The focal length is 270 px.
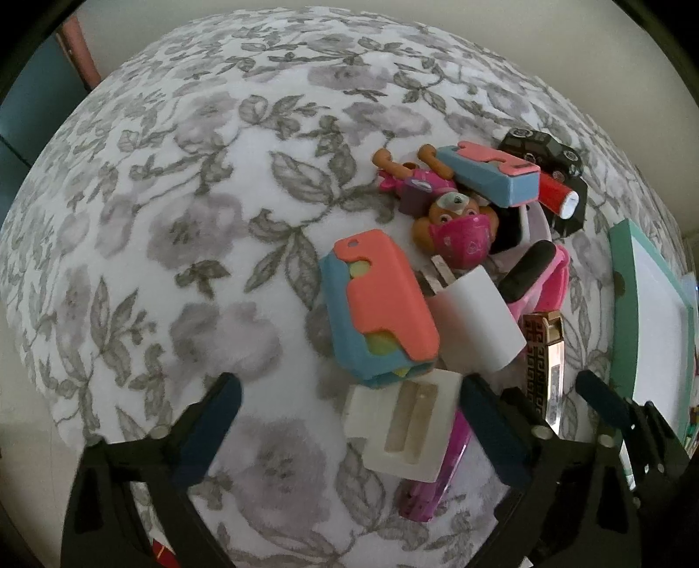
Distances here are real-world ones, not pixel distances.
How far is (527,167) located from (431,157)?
0.188ft

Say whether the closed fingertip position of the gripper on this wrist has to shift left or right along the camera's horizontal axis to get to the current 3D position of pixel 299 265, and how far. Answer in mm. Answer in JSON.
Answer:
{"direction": "left", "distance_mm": 26}

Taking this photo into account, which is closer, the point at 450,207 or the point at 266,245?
the point at 450,207

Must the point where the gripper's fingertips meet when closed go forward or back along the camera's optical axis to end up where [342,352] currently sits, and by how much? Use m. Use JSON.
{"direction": "back", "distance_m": 0.025}

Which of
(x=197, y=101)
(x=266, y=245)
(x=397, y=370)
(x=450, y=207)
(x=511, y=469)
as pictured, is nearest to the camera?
(x=511, y=469)

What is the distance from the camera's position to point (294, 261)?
14.4cm

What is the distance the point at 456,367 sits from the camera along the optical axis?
0.117m

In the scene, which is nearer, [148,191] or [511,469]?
[511,469]

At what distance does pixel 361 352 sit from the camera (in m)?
0.102

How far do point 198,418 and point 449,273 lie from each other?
12.0 centimetres

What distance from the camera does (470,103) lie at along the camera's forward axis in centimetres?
18.8

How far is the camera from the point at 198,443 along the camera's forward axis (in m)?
0.069

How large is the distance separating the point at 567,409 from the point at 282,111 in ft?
1.019

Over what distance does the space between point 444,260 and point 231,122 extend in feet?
0.637

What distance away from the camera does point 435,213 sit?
13.1 centimetres

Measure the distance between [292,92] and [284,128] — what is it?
52 mm

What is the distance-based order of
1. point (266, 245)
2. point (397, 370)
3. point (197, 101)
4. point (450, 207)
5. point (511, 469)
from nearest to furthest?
point (511, 469) → point (397, 370) → point (450, 207) → point (266, 245) → point (197, 101)

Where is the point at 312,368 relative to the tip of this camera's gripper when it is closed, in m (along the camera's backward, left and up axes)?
(-0.001, 0.018, 0.001)

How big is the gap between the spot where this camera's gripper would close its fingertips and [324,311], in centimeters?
3.2

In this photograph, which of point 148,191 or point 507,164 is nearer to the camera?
point 507,164

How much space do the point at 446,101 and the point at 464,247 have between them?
0.175m

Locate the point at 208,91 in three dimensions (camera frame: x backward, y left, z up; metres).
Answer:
(-0.180, 0.140, 0.209)

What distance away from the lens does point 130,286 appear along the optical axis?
5.30 inches

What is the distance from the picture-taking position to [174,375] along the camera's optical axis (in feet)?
0.411

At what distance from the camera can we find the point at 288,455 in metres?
0.120

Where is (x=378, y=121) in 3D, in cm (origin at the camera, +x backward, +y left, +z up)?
(-17.3, -2.3, 13.8)

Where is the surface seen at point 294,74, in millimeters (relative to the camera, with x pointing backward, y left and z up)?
(-182, 50, 213)
